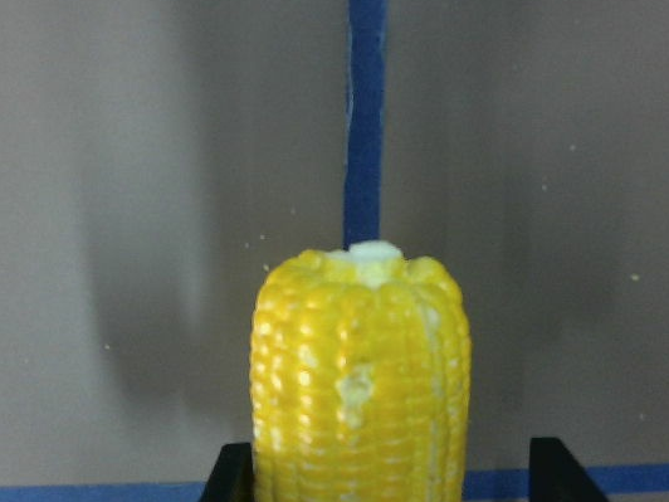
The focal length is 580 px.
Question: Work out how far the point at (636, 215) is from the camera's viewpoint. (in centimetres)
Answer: 16.7 cm.

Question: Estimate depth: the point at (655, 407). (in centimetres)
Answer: 17.8 cm.

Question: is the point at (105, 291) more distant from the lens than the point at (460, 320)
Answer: Yep.

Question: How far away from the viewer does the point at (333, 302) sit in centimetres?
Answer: 12.0 cm.

